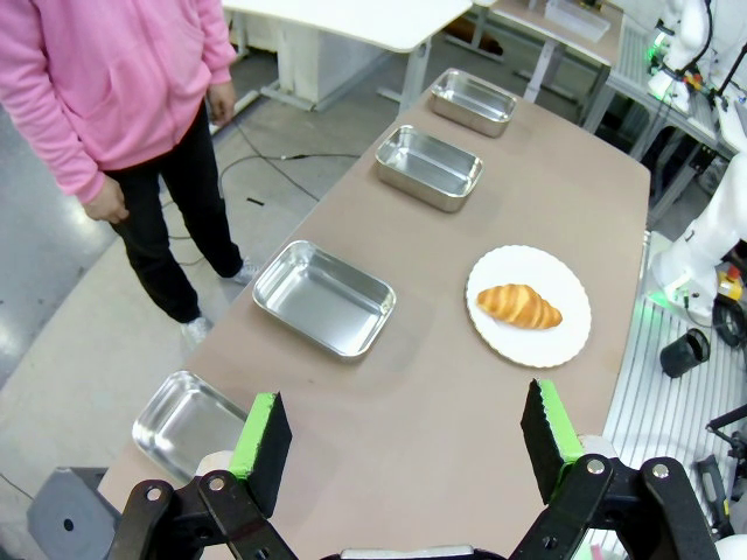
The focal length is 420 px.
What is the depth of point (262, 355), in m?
0.590
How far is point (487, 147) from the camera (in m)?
0.861
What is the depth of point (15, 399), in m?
1.285
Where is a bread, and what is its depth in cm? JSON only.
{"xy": [519, 306], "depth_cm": 62.2}
